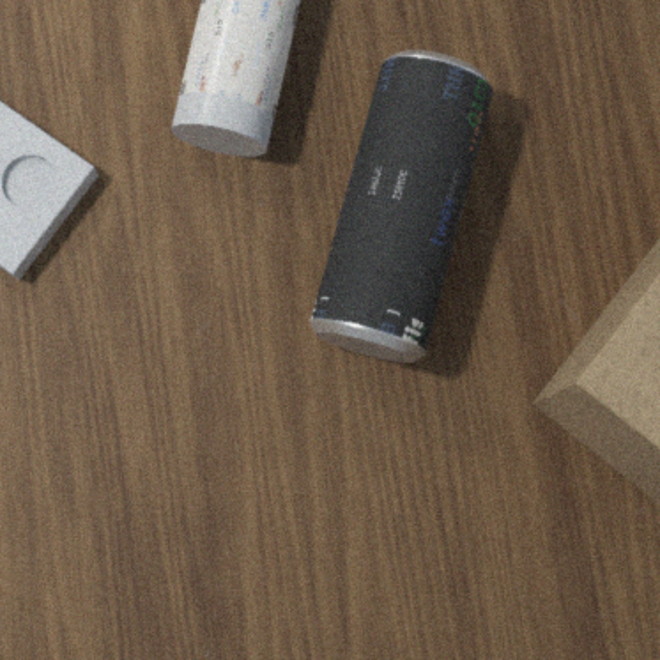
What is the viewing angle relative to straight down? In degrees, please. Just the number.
8

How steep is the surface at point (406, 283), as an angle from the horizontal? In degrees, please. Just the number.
20

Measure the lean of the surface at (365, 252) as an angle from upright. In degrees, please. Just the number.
64

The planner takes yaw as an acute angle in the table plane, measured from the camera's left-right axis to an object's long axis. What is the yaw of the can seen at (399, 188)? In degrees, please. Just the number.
75

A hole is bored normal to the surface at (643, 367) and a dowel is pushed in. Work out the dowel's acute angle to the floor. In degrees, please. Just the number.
90

